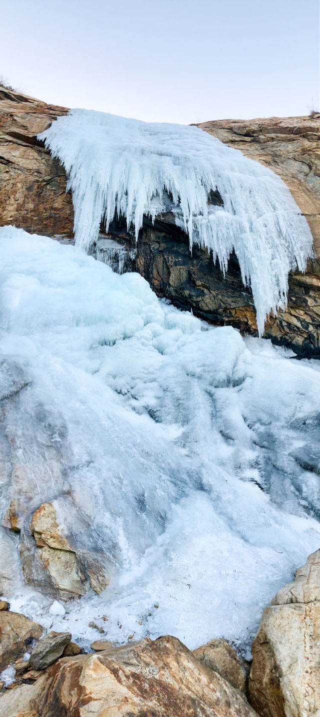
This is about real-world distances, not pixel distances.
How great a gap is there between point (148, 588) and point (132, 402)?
278cm

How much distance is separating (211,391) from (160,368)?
949mm

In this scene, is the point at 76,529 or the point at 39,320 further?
the point at 39,320

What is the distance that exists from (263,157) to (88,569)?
9058mm

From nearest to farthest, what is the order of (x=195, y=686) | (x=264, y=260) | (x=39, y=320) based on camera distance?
(x=195, y=686)
(x=39, y=320)
(x=264, y=260)

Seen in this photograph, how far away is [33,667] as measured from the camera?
2.43 meters

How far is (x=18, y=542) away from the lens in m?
3.58

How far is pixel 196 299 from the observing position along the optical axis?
8539 millimetres

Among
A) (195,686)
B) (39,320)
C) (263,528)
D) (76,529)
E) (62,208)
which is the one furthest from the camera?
(62,208)

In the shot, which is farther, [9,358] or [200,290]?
[200,290]

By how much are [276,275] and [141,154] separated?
433cm

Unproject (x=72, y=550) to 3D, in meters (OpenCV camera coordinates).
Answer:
(-0.86, 1.87, 3.57)

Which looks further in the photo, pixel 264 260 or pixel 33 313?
pixel 264 260

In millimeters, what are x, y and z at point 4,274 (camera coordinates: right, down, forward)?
(-2976, -1598, 7004)

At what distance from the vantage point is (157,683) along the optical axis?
2.04m

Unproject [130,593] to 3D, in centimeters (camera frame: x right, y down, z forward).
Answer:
(-27, 219, 341)

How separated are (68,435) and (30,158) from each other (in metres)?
7.50

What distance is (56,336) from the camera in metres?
6.30

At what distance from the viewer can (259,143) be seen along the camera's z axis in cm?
898

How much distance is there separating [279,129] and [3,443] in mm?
9384

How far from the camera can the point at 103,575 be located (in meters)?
3.56

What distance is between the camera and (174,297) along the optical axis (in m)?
8.77

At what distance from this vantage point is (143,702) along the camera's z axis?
188cm
